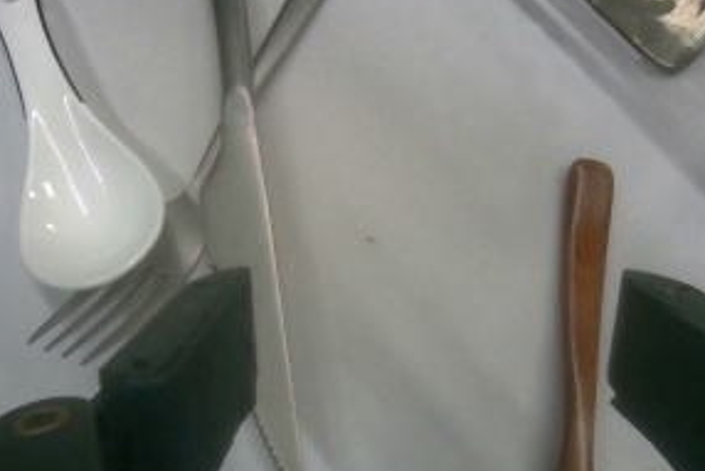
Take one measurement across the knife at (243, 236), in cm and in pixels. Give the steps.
Real size ~ 1.9 cm
Endpoints: (208, 241), (271, 233)
Size in pixels = sqrt((271 - 208)**2 + (241 - 233)**2) = 64 px
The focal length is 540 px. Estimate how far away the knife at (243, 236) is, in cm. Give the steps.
Depth = focal length * real size / size in pixels = 540 * 1.9 / 64 = 16.0 cm
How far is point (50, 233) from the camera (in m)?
0.16
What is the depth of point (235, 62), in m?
0.19
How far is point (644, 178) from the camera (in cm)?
19.9
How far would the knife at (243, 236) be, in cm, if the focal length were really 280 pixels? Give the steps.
Depth = focal length * real size / size in pixels = 280 * 1.9 / 64 = 8.3 cm
